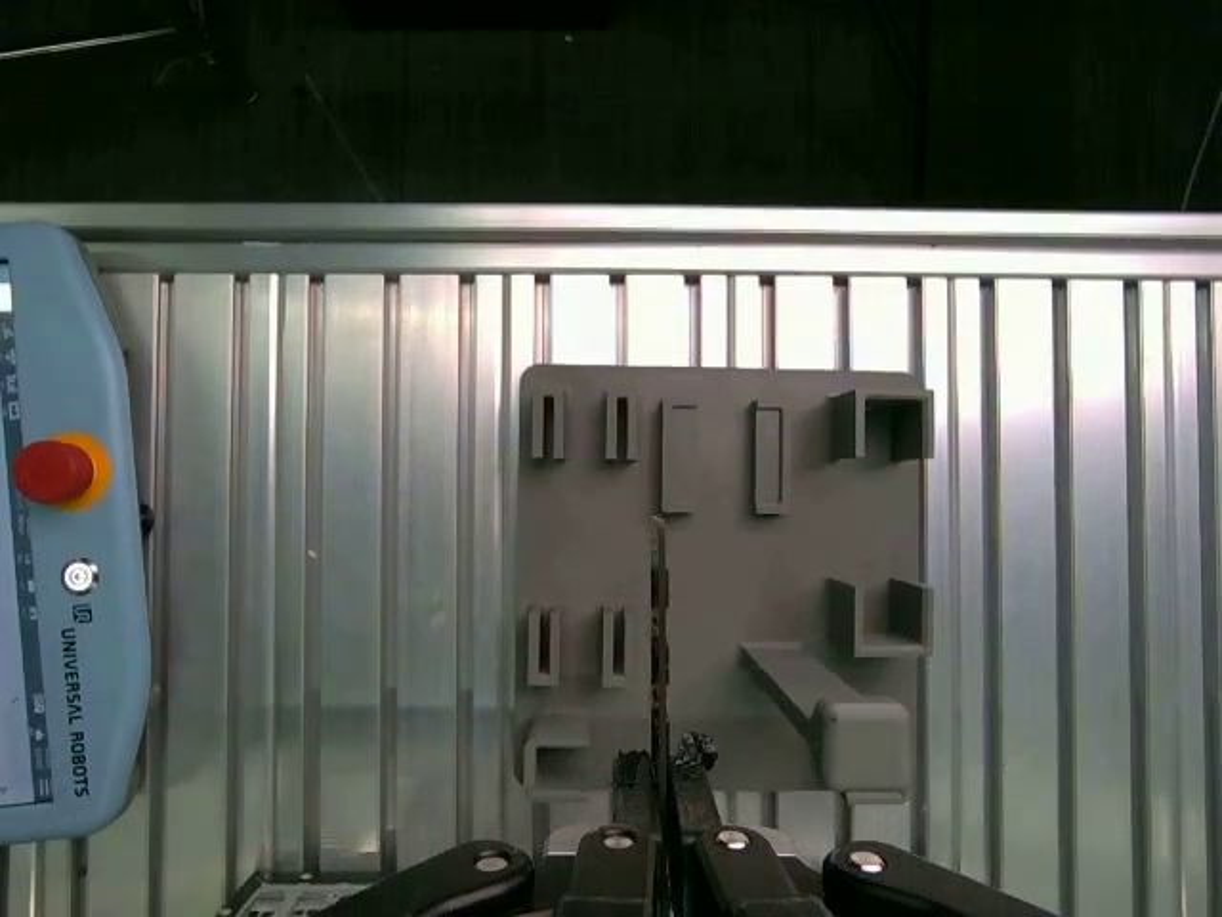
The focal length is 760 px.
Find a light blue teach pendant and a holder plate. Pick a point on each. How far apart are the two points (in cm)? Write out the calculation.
Light blue teach pendant: pixel (58, 575), depth ≈ 35.5 cm
Holder plate: pixel (764, 575), depth ≈ 39.0 cm
Offset in the image plane ≈ 34.2 cm
Depth offset = 39.0 − 35.5 = 3.5 cm
Straight-line distance = √(offset in the image plane² + depth offset²) = √(34.2² + 3.5²) = 34.4 cm
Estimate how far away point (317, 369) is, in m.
0.396
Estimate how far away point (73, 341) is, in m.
0.355
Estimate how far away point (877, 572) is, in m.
0.391
